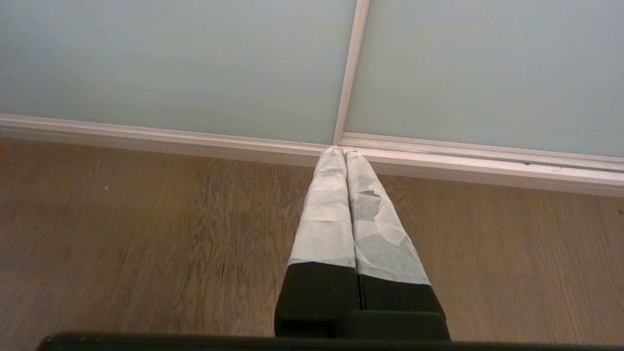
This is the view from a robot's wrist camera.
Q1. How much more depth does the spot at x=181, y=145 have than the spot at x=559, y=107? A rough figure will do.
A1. 20 cm.

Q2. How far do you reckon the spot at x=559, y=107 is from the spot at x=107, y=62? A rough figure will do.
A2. 79 cm.

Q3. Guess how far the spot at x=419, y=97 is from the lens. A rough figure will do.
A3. 54 cm.

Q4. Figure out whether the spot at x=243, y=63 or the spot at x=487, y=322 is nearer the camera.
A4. The spot at x=243, y=63.

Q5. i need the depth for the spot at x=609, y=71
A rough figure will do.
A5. 49 cm.

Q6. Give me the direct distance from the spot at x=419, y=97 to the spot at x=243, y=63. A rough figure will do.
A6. 30 cm.

